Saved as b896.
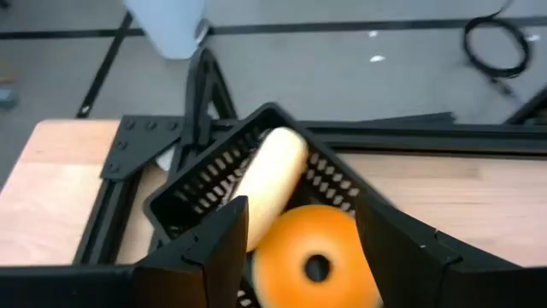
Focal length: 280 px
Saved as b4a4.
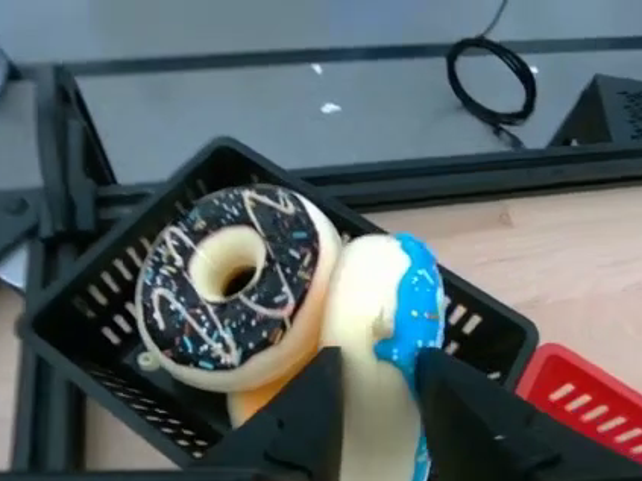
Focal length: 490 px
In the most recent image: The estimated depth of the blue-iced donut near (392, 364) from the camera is 11.2 centimetres.
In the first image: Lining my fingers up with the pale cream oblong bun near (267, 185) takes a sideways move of 1.6 centimetres left.
